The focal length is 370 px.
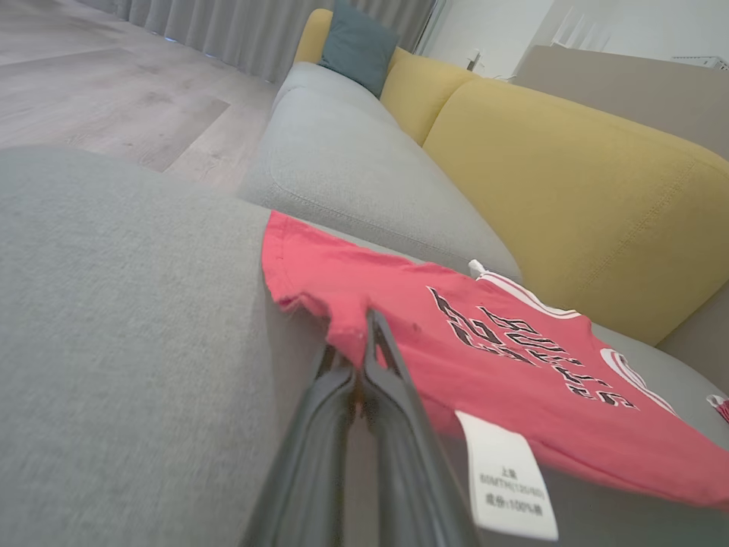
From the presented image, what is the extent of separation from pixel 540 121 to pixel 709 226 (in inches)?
18.57

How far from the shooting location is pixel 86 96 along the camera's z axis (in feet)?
4.546

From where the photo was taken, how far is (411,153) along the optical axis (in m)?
1.113

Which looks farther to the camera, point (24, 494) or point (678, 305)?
point (678, 305)

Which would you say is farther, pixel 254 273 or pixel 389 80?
pixel 389 80

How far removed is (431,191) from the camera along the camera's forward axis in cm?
82.2

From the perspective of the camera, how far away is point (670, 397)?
0.433 m

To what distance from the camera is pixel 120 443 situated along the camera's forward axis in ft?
0.504

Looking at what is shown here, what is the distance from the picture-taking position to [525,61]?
1700 millimetres

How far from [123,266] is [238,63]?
11.957ft

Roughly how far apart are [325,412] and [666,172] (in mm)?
786

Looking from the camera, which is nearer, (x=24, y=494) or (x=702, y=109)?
(x=24, y=494)

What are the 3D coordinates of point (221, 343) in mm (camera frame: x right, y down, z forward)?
(-86, 42, 219)

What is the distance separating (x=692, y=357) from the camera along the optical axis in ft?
2.457

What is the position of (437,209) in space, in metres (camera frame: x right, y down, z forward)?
(0.141, -0.125, 0.736)

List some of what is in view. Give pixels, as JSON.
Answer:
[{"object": "care label", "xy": [506, 475]}]

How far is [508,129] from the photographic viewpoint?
106.3cm

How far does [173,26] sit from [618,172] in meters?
3.621
